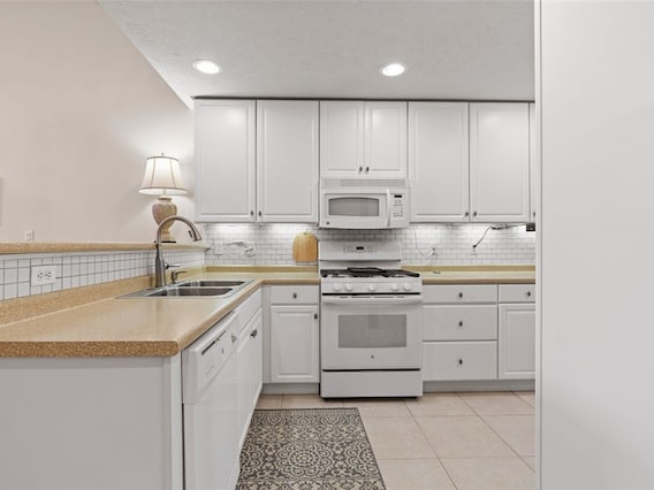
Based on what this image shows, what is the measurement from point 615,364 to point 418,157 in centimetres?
257

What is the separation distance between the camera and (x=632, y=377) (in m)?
0.71

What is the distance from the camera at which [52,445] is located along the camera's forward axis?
0.84m

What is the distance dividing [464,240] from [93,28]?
4.17 meters

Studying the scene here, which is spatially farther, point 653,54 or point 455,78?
point 455,78

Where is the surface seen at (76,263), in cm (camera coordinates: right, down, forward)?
(-97, 7, 138)

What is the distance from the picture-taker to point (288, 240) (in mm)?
3288

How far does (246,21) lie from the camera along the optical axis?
6.57 feet

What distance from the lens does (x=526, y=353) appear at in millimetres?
2828

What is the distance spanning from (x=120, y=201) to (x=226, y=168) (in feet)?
4.06

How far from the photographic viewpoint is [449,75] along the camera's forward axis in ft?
8.85

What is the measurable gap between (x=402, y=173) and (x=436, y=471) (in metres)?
2.14

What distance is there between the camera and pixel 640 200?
0.69m

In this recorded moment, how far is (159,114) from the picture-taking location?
3446mm

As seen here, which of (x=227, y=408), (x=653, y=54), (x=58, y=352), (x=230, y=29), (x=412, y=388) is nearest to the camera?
(x=653, y=54)

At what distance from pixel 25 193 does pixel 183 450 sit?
366cm

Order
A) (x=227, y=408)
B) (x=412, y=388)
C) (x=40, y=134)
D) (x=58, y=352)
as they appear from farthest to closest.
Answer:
(x=40, y=134), (x=412, y=388), (x=227, y=408), (x=58, y=352)

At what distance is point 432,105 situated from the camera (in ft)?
10.2

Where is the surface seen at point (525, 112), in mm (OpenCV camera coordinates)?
(1693, -1137, 3176)

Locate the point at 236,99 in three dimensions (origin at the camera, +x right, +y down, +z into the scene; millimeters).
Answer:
(-748, -1202, 2981)

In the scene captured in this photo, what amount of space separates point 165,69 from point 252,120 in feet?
2.39

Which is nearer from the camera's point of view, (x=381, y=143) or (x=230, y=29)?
(x=230, y=29)
